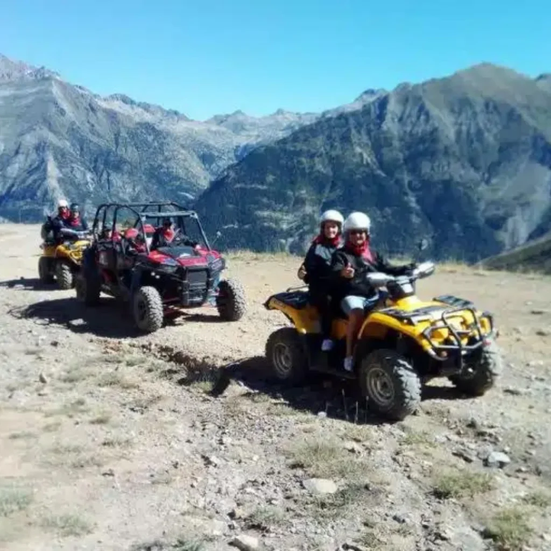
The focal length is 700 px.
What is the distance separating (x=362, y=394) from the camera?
773 centimetres

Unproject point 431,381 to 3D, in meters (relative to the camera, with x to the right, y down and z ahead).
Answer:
(1.85, 1.26, 8.27)

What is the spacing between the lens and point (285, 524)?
5176 millimetres

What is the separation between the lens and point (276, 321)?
12.4 metres

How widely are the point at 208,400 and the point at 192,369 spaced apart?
4.14 feet

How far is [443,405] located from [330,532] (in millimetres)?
2781

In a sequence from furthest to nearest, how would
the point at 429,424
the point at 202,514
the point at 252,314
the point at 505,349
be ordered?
the point at 252,314
the point at 505,349
the point at 429,424
the point at 202,514

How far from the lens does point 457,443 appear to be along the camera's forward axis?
6.54 meters

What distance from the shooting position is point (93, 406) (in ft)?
26.1

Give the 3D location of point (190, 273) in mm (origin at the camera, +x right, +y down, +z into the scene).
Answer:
(-1433, -32, 11719)

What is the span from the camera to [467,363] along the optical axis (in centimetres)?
742

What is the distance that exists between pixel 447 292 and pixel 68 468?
11.3 meters

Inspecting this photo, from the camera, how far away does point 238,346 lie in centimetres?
1046

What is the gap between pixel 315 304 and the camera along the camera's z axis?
8.23m

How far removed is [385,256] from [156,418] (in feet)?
11.2

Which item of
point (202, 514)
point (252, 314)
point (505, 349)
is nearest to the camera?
point (202, 514)

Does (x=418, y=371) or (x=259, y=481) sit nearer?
(x=259, y=481)

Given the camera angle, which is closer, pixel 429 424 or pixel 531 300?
pixel 429 424

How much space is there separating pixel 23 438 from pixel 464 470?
428 centimetres

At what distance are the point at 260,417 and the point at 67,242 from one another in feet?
33.8

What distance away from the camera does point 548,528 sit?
4.95 m

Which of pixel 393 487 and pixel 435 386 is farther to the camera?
pixel 435 386

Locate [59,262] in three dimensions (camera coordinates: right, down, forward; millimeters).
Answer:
(-4918, -288, 15875)
